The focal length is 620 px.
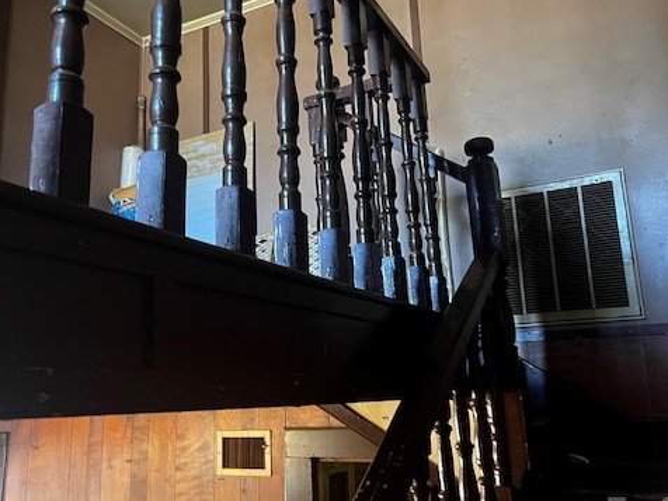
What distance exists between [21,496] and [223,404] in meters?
2.74

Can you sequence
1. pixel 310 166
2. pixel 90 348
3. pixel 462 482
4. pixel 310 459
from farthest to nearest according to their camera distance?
pixel 310 166
pixel 310 459
pixel 462 482
pixel 90 348

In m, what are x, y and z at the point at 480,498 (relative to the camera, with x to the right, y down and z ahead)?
(0.33, 0.57, 1.46)

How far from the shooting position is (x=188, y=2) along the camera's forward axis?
12.3 ft

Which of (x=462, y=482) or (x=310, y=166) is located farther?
(x=310, y=166)

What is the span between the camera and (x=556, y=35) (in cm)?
292

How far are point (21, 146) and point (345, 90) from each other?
6.35ft

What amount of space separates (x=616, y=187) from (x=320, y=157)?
5.93 feet

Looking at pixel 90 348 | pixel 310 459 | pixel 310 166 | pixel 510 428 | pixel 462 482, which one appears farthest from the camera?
pixel 310 166

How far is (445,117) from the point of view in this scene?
3.12m

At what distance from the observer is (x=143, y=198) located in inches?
33.2

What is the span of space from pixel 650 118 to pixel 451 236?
97 centimetres

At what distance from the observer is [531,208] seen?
9.22ft

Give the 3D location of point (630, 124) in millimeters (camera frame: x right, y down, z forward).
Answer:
(1257, -537, 2708)

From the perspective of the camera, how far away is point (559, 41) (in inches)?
114

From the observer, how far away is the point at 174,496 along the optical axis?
8.92ft

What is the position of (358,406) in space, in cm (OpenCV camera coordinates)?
(8, 54, 219)

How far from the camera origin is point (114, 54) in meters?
3.94

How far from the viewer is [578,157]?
278cm

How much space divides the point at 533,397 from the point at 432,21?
1.93m

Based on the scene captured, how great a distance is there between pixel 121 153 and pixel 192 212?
0.70 m

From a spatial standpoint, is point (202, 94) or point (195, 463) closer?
point (195, 463)
